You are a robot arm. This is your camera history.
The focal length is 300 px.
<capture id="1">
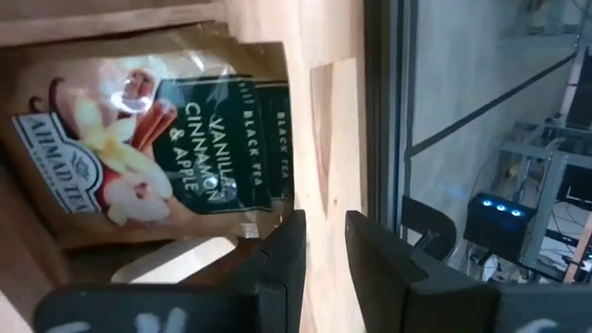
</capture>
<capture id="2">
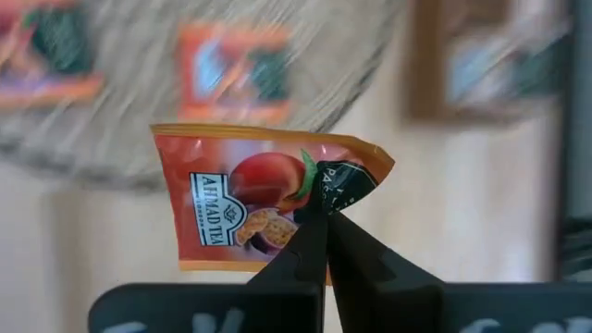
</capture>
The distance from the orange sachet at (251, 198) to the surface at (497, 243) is 0.33 m.
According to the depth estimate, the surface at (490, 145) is 0.31 m from the camera.
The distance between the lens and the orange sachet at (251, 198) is 0.10 m.
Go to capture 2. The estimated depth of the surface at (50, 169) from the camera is 0.19 m.
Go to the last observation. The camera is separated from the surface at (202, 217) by 0.10 m.
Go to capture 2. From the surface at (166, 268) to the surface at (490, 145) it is 0.33 m.
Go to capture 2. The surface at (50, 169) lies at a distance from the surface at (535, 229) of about 0.46 m.
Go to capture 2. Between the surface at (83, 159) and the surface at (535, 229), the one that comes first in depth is the surface at (83, 159).
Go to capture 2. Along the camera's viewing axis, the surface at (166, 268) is 0.22 m out.
